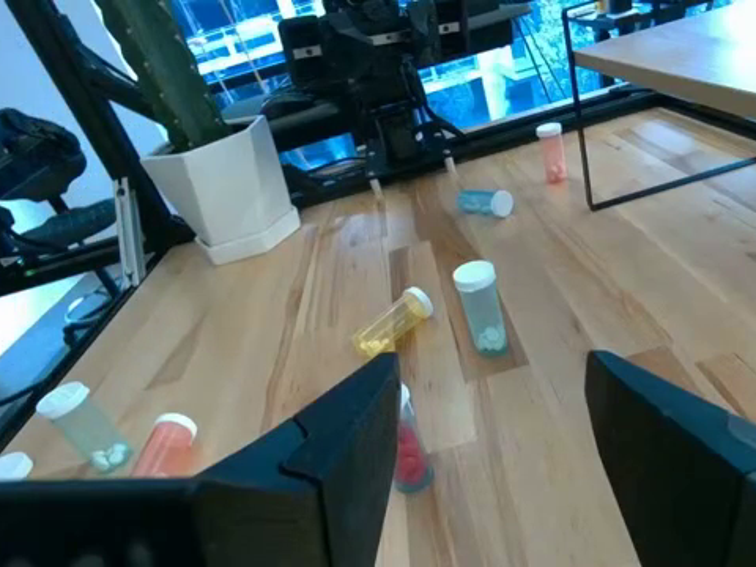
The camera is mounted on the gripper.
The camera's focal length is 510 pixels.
The pink bottle at column 548, row 131 and the white cap at column 70, row 394: which is further from the camera? Of the pink bottle at column 548, row 131 and the white cap at column 70, row 394, the one farther from the camera is the pink bottle.
how wide would u say the white planter is
No need to be exact. To fit around the white planter, the fingers should spread 5 inches.
Measure the white cap at column 70, row 394 to the pink bottle at column 548, row 131, straight line. No need to be exact. The actual distance between the white cap at column 70, row 394 and the pink bottle at column 548, row 131 is close to 20 inches.
